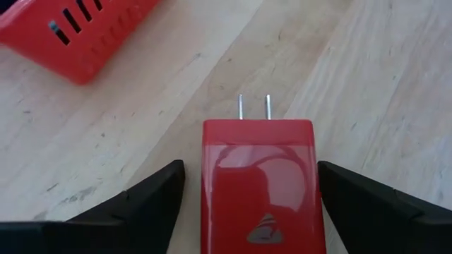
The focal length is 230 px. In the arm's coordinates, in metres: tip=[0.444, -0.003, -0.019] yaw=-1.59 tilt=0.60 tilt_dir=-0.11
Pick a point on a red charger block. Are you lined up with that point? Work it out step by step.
Red charger block: at (258, 185)
Going straight down, the gripper lands at: (249, 169)
Offset right in the image: about 0.001 m
Offset up in the image: about -0.008 m
Image right, in the arm's axes = (cos(yaw), sin(yaw)) = (cos(-1.59), sin(-1.59)) = (-0.019, -1.000)
Image up, in the arm's axes = (-sin(yaw), cos(yaw)) = (1.000, -0.019)
Move = offset right * image right + offset up * image up = 0.001 * (-0.019, -1.000) + (-0.008) * (1.000, -0.019) = (-0.008, -0.001) m
Target = tip + move = (0.444, -0.003) + (-0.008, -0.001) = (0.436, -0.004) m
Length of the move = sqrt((-0.008)^2 + (-0.001)^2) = 0.008 m
Lined up (within 0.02 m)? 0.008 < 0.02, so yes
